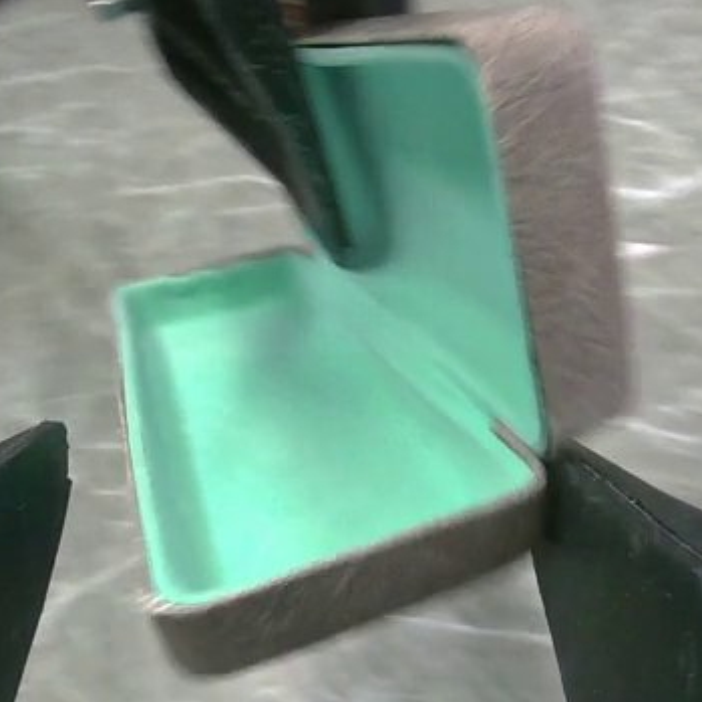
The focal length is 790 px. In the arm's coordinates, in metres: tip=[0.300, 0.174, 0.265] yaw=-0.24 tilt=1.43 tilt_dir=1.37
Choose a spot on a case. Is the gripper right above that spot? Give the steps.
Case: pixel (340, 427)
Spot straight below the gripper: (311, 476)
Error right in the image ≈ 0.003 m
Error up in the image ≈ 0.015 m
Image right, in the arm's axes = (cos(yaw), sin(yaw)) = (cos(-0.24), sin(-0.24)) = (0.971, -0.238)
Image up, in the arm's axes = (-sin(yaw), cos(yaw)) = (0.238, 0.971)
Move = error right * image right + error up * image up = 0.003 * (0.971, -0.238) + 0.015 * (0.238, 0.971) = (0.006, 0.014) m
New position = tip + move = (0.300, 0.174) + (0.006, 0.014) = (0.306, 0.188) m
Distance to move = sqrt(0.006^2 + 0.014^2) = 0.015 m
Lined up (within 0.02 m)? 0.015 < 0.02, so yes
